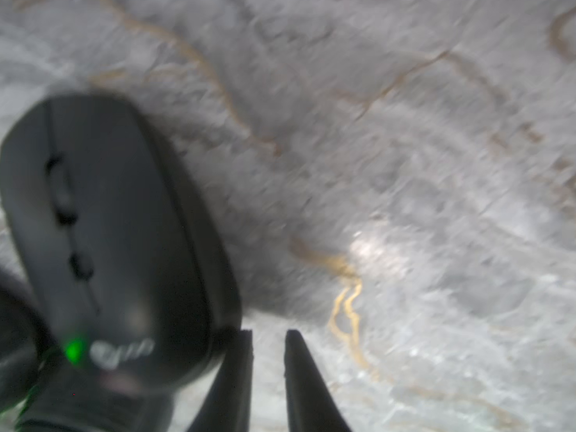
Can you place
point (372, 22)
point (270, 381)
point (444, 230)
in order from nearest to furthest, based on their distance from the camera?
point (372, 22) → point (444, 230) → point (270, 381)

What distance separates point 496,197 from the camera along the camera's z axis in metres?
0.089

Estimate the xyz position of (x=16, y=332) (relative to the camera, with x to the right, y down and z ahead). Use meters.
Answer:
(-0.106, 0.043, 0.098)

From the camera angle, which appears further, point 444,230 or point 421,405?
point 421,405

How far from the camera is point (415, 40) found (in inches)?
2.82

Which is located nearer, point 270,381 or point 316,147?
point 316,147

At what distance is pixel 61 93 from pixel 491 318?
169 mm

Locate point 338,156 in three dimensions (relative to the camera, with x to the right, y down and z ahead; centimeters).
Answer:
(1.6, -1.8, 8.4)

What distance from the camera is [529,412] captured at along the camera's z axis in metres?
0.127

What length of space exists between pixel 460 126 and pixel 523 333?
0.273 feet

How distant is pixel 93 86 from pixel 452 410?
0.187 metres

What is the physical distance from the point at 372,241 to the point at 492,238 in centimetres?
4.0

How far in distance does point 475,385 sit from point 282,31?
150 millimetres

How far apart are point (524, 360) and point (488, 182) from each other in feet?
0.254

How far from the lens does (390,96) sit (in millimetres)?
77

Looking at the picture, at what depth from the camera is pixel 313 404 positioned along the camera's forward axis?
0.213 ft

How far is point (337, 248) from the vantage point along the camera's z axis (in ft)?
0.312

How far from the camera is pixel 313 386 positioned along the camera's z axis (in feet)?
0.231

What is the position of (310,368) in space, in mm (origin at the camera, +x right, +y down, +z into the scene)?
(6, 40, 76)

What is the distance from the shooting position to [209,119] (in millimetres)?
80

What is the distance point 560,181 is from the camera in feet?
0.285

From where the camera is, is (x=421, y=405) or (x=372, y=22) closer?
(x=372, y=22)

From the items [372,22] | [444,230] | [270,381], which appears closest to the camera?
[372,22]
